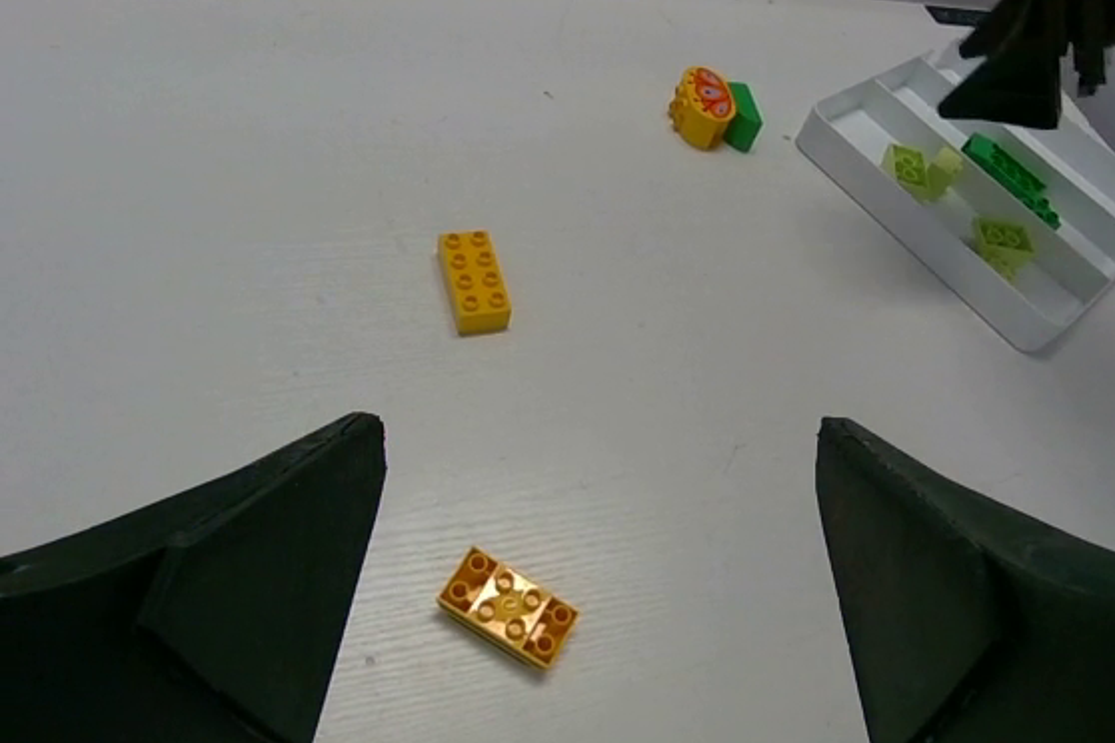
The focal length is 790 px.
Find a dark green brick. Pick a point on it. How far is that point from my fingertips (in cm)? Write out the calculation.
Where the fingertips would meet: at (596, 433), depth ~ 14.9 cm
Dark green brick: at (742, 116), depth ~ 62.0 cm
Forward = object depth - fingertip depth = 62.0 - 14.9 = 47.1 cm
Right of the fingertips ~ 9.9 cm
Down from the fingertips ~ -19.7 cm
Distance = sqrt(forward**2 + right**2 + down**2) = sqrt(47.1**2 + 9.9**2 + (-19.7)**2) = 52.0 cm
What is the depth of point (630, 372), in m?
0.495
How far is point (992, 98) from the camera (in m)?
0.511
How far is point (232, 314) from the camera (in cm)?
44.7
